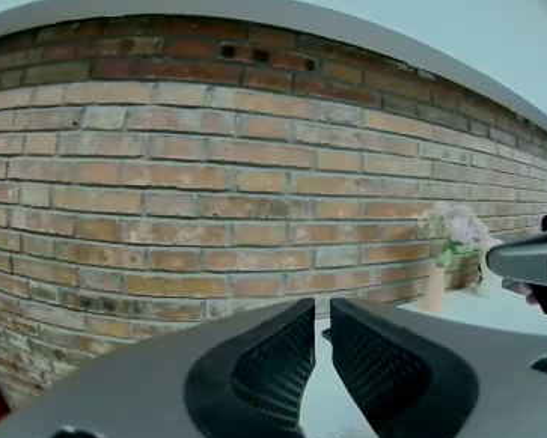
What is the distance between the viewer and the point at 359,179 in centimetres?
50.8

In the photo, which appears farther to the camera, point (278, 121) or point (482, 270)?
point (482, 270)

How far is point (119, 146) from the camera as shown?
1.430 feet

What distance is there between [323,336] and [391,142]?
0.49 metres

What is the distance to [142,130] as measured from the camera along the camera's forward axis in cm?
43.7

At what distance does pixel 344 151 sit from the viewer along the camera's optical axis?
1.624ft

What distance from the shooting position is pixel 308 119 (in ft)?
1.56

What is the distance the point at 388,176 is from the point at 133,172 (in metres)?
0.58

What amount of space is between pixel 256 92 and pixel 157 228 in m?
0.35

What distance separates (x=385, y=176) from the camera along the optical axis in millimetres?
516

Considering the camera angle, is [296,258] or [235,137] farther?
[296,258]

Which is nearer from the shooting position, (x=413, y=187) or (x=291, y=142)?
(x=291, y=142)

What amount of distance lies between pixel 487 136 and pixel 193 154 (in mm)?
929

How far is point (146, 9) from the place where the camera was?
34.1 centimetres

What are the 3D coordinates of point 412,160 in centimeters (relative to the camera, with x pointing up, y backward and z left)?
(15.4, -52.0, -36.7)

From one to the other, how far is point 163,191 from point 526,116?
50.53 inches

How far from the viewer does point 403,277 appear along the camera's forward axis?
1.834 ft

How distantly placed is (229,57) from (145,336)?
65.2 centimetres

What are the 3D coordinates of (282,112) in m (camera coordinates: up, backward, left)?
(0.233, -0.466, -0.014)

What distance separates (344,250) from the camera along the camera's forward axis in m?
0.53

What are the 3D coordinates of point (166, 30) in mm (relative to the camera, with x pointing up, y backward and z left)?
(410, -407, 264)
